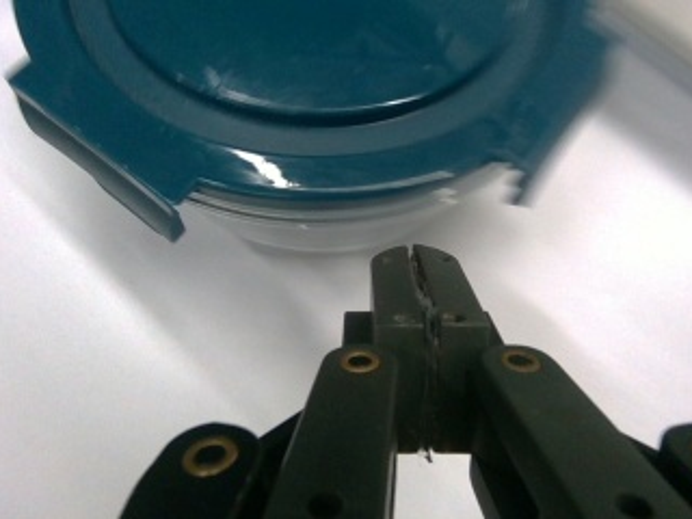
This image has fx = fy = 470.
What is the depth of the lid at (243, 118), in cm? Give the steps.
Physical size ≈ 12.5 cm
Edge pixels: (27, 118), (569, 118)
Apparent size = 569 - 27 = 542 px
Depth = focal length · physical size / apparent size = 470 · 12.5 / 542 = 10.8 cm
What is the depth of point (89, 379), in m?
0.14
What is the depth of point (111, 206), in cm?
16.6
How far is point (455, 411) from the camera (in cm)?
7.7
